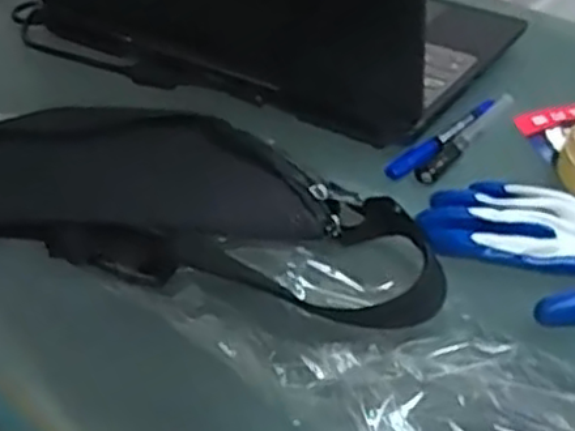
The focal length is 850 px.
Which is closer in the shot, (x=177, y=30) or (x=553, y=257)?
(x=553, y=257)

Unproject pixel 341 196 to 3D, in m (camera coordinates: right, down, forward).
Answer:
(0.033, -0.012, 0.520)

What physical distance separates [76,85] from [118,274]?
27.0 cm

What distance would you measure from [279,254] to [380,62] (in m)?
0.176

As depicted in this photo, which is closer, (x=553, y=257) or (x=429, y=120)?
(x=553, y=257)

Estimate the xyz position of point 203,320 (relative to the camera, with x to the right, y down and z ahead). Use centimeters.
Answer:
(-4.3, 5.4, 43.2)

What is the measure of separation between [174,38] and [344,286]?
11.26 inches

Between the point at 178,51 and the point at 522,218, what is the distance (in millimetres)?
305

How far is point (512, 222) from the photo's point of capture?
50.6 centimetres

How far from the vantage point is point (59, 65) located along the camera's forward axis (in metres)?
0.685

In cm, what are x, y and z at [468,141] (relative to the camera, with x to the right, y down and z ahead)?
(12.8, -5.3, 61.2)

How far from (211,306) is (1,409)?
11.4 centimetres

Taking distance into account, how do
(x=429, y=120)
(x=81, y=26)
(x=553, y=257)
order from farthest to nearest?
1. (x=81, y=26)
2. (x=429, y=120)
3. (x=553, y=257)

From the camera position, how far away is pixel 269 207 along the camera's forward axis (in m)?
0.503

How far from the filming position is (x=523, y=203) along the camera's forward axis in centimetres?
52.0

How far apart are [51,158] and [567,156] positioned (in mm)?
335

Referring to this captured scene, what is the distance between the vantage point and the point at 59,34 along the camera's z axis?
71.8cm

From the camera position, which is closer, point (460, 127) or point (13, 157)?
point (13, 157)

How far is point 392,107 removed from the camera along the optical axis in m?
0.596

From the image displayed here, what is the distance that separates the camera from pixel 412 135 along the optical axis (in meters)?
0.600

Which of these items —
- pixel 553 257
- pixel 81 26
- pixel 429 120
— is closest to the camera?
pixel 553 257

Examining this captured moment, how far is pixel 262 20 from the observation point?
616 millimetres

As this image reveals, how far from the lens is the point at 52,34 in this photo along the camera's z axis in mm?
722
